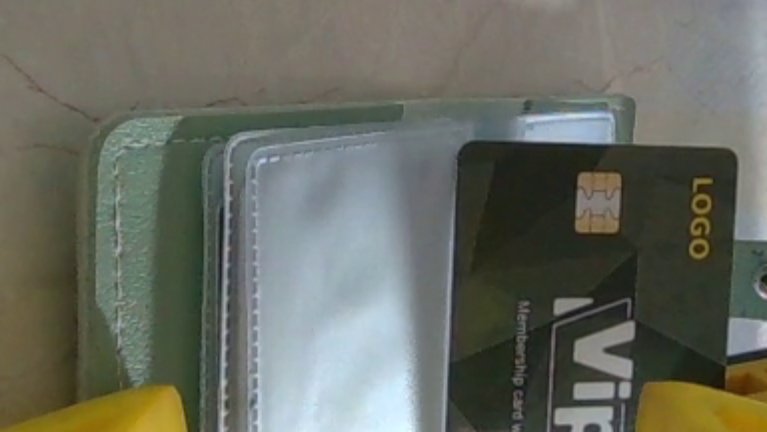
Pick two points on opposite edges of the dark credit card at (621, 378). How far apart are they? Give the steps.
True size: about 5.1 cm
Edge pixels: (448, 371), (723, 383)
Apparent size = sqrt((723 - 448)^2 + (383 - 371)^2) = 275 px
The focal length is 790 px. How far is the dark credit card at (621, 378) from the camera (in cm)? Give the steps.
Distance = focal length * true size / apparent size = 790 * 5.1 / 275 = 14.7 cm
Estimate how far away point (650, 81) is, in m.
0.243
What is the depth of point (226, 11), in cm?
10.9
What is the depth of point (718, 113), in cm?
30.5
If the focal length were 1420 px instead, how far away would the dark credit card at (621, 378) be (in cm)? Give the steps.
Distance = focal length * true size / apparent size = 1420 * 5.1 / 275 = 26.3 cm
